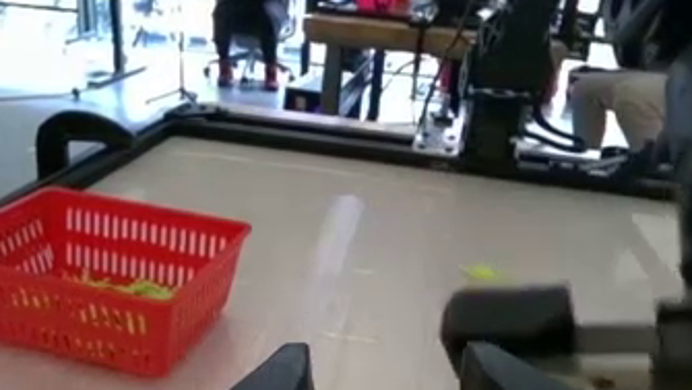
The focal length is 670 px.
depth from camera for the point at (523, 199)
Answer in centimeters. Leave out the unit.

67.5

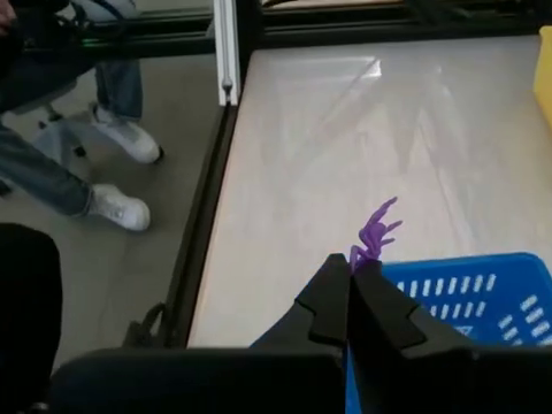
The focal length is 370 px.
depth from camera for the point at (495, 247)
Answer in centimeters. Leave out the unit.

24.4

